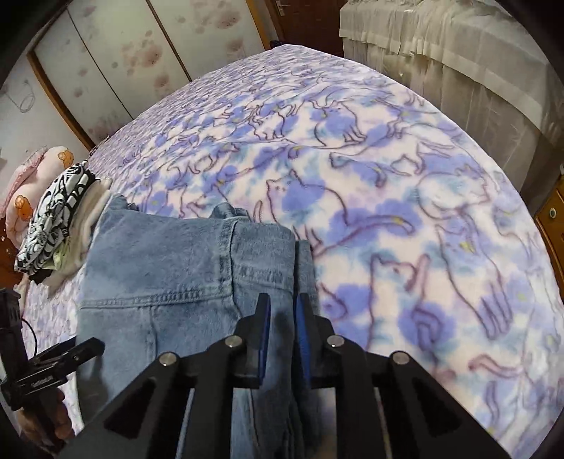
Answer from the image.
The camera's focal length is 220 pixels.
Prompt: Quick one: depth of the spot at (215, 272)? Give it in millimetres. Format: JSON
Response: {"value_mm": 161}

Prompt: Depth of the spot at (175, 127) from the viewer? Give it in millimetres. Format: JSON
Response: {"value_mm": 472}

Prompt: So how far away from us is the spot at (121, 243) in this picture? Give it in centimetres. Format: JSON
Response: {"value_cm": 20.2}

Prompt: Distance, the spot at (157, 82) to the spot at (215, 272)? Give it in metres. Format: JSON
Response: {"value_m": 2.098}

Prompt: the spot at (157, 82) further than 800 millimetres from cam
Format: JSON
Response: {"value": true}

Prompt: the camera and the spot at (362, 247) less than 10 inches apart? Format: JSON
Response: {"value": true}

